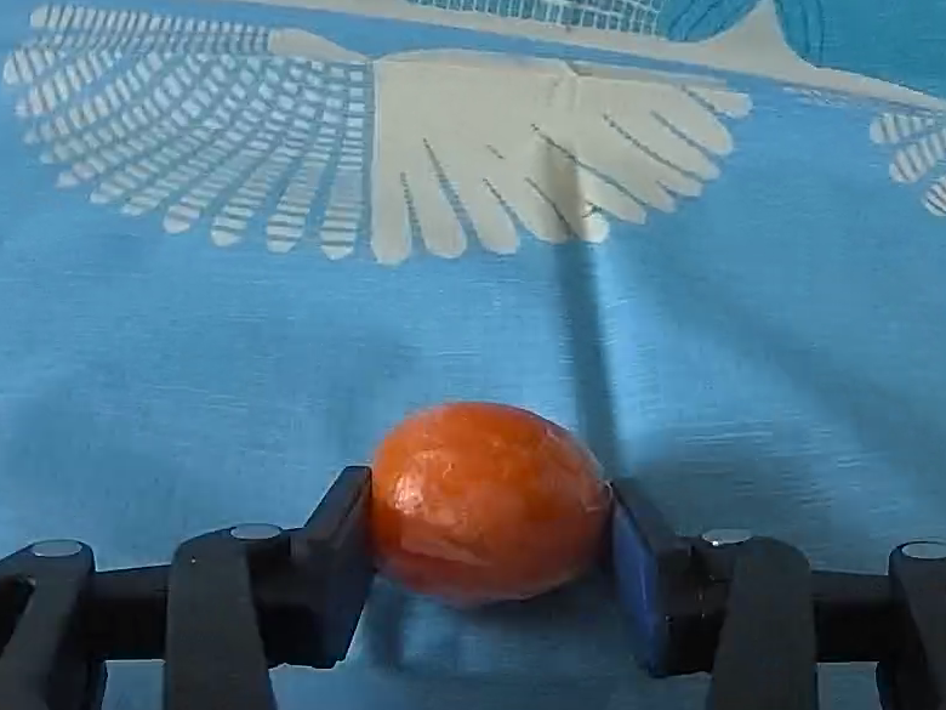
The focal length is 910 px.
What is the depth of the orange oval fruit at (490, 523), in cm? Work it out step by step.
Real size ≈ 2.9 cm
Endpoints: (490, 403), (490, 603)
Size in pixels = 603 - 403 = 200 px
Distance = focal length × real size / size in pixels = 910 × 2.9 / 200 = 13.2 cm
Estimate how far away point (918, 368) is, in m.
0.205
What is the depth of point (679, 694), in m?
0.137
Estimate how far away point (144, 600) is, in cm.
8.7
